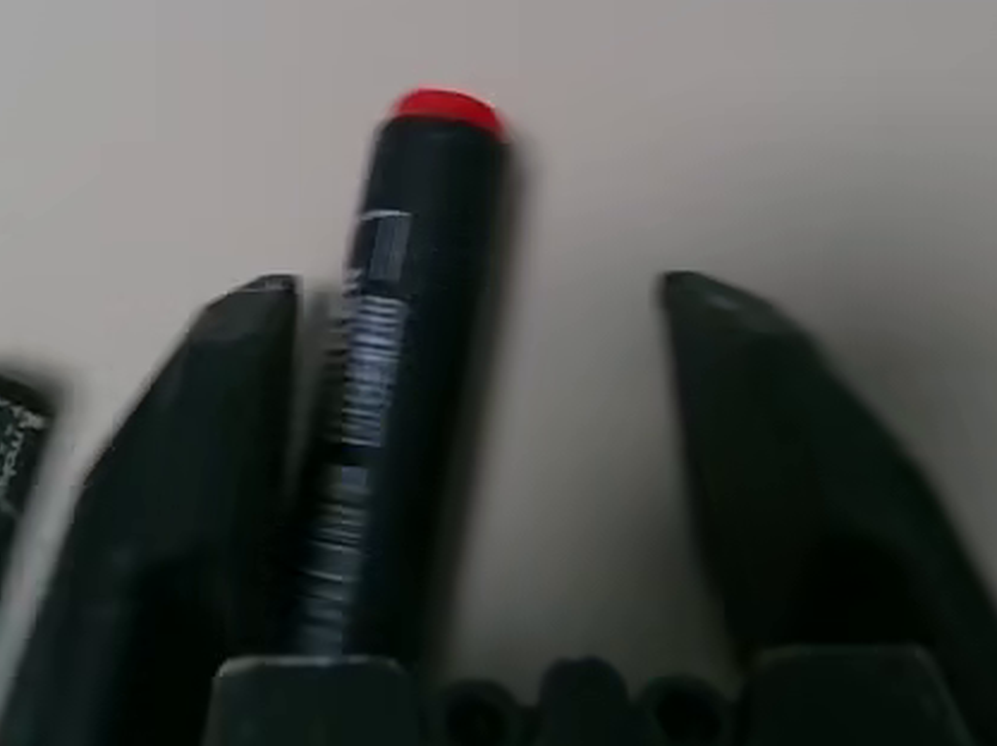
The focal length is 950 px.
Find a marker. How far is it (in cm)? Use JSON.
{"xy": [426, 225], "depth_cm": 11.4}
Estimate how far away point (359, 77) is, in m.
0.138
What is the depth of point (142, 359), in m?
0.124
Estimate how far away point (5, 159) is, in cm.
14.0
